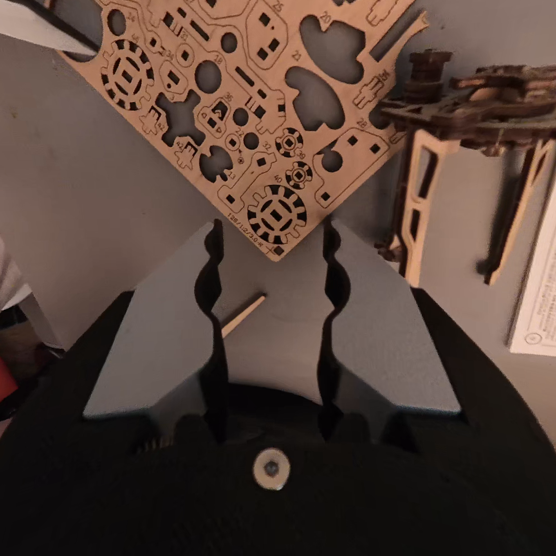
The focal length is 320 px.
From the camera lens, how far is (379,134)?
0.125 metres

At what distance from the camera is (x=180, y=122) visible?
0.488 ft

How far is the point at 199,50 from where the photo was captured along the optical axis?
12.8 centimetres

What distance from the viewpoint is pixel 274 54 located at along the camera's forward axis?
0.121 meters

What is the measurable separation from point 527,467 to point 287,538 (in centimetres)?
4.3

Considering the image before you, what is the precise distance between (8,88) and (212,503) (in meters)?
0.230

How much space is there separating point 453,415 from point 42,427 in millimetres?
79

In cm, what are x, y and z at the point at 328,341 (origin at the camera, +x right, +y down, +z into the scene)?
(1.2, 1.5, 7.9)

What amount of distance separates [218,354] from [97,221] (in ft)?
0.536

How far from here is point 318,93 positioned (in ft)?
0.415

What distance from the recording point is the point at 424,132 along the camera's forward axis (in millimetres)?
89

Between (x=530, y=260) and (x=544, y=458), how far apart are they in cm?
10.6

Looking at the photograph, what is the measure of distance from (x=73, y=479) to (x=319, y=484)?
0.041 m

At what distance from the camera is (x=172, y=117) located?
0.488 ft

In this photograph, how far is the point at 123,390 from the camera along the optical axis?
6.8 centimetres

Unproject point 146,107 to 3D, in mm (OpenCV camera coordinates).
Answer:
(-65, -85, 147)

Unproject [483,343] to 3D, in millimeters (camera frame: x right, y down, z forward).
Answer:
(102, 31, 161)

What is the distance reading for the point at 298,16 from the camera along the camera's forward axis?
113 mm
